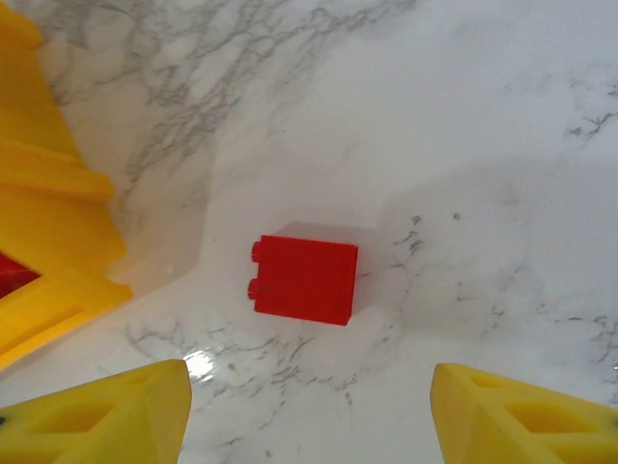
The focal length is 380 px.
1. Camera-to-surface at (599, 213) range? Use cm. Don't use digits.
fourteen centimetres
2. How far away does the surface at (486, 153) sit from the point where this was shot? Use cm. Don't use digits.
fifteen centimetres
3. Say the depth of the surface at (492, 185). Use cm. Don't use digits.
fifteen centimetres
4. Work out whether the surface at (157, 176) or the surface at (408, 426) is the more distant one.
the surface at (157, 176)
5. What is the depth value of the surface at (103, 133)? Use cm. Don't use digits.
nineteen centimetres
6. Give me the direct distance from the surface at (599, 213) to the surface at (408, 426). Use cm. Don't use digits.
eleven centimetres
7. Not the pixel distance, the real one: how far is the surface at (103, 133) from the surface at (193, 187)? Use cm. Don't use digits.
six centimetres
